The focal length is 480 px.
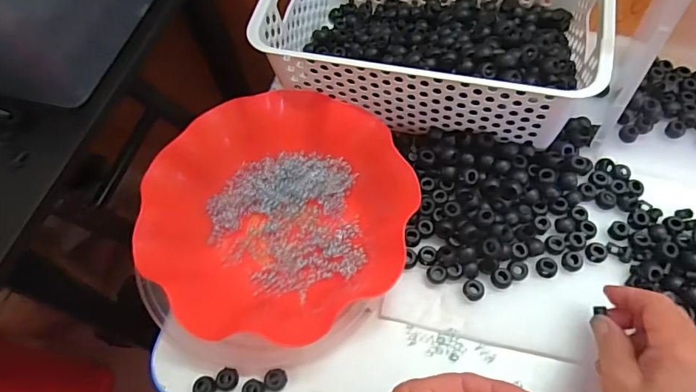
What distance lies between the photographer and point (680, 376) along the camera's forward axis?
0.933ft

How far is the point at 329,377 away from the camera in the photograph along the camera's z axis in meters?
0.395

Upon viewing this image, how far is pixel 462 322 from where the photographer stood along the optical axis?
1.321ft

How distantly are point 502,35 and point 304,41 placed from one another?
219mm

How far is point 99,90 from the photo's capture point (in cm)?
42.3

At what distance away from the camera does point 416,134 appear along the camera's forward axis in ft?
1.584

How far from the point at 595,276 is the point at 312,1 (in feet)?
1.338

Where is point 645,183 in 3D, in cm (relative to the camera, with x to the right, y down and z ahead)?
(28.5, -1.2, 44.7)

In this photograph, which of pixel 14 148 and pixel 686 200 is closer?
pixel 14 148

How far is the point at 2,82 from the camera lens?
1.241 feet

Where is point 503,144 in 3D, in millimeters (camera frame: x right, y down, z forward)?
(147, -49, 445)

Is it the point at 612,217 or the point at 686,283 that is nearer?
the point at 686,283

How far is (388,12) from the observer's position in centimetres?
55.2

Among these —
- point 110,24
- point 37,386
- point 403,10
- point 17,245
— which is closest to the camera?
point 17,245

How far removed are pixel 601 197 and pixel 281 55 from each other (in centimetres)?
32.2

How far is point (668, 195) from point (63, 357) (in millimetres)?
1041

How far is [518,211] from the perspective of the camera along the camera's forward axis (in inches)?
16.77

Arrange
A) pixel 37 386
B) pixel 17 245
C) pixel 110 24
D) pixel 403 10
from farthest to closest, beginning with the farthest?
pixel 37 386 → pixel 403 10 → pixel 110 24 → pixel 17 245

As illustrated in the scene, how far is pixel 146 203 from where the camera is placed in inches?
16.00

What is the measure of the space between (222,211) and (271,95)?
120 millimetres

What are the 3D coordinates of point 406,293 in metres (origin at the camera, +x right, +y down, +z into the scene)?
(0.052, 0.086, 0.420)

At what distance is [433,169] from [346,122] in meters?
0.093

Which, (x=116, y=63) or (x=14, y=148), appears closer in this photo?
(x=14, y=148)
